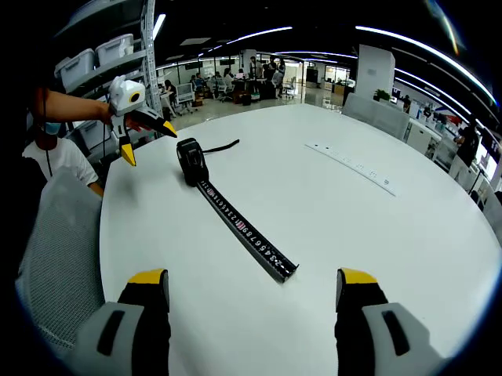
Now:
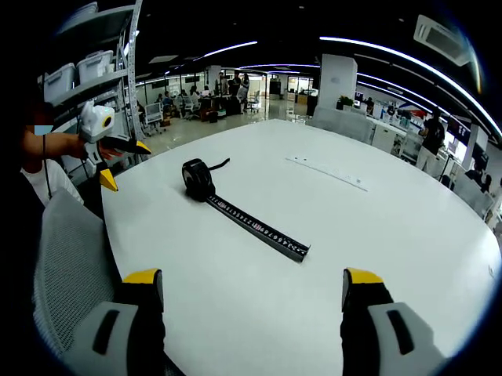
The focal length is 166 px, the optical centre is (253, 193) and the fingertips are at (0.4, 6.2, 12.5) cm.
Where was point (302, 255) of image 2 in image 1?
[285, 275]
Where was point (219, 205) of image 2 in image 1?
[207, 192]
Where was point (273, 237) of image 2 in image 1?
[255, 243]
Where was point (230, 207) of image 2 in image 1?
[218, 196]
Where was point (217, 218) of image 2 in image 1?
[202, 208]
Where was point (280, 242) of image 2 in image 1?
[262, 251]
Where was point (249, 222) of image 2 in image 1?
[232, 218]
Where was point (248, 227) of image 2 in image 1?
[230, 224]
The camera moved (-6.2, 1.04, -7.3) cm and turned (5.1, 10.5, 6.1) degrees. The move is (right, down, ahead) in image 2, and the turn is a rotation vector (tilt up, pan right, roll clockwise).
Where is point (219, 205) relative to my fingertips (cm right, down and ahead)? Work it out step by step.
In image 1: (207, 192)
Lens distortion: small
Without the rotation = (207, 192) rotated by (-5.1, -10.5, -6.1) degrees = (173, 214)
Disparity in x = 173 - 219 = -46 px
Pixels from centre = 173 - 253 = -80 px
Depth = (focal length * move right - pixels from centre * move ahead) / disparity = (166 * (-6.2) - (-80) * (-7.3)) / (-46) = (-1029.2 - 584) / (-46) = -1613.2 / (-46) = 35.1 cm
Right of the camera ≈ -7.4 cm
Down from the camera ≈ 2.6 cm
Offset = (right, down, depth) - fingertips = (-7.4, 2.6, 35.1) - (0.4, 6.2, 12.5) = (-7.8, -3.6, 22.6) cm
Would closing now pinch that exact spot? no
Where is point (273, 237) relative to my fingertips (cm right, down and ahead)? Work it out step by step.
In image 1: (255, 243)
Lens distortion: small
Without the rotation = (255, 243) rotated by (-5.1, -10.5, -6.1) degrees = (230, 261)
Disparity in x = 230 - 273 = -43 px
Pixels from centre = 230 - 253 = -23 px
Depth = (focal length * move right - pixels from centre * move ahead) / disparity = (166 * (-6.2) - (-23) * (-7.3)) / (-43) = (-1029.2 - 167.9) / (-43) = -1197.1 / (-43) = 27.8 cm
Right of the camera ≈ 3.4 cm
Down from the camera ≈ 7.6 cm
Offset = (right, down, depth) - fingertips = (3.4, 7.6, 27.8) - (0.4, 6.2, 12.5) = (3.0, 1.4, 15.3) cm
Would closing now pinch that exact spot? no
